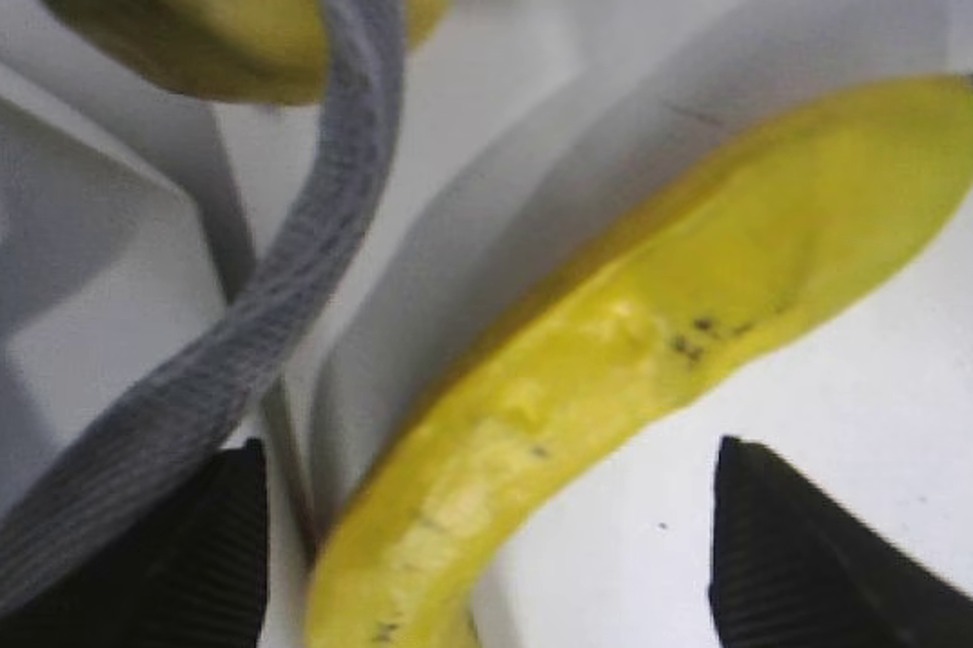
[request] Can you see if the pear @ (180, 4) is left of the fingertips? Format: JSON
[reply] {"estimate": true}
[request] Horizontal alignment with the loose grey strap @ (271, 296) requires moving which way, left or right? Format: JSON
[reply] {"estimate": "left"}
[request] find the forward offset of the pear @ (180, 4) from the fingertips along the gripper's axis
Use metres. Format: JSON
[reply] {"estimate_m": 0.027}
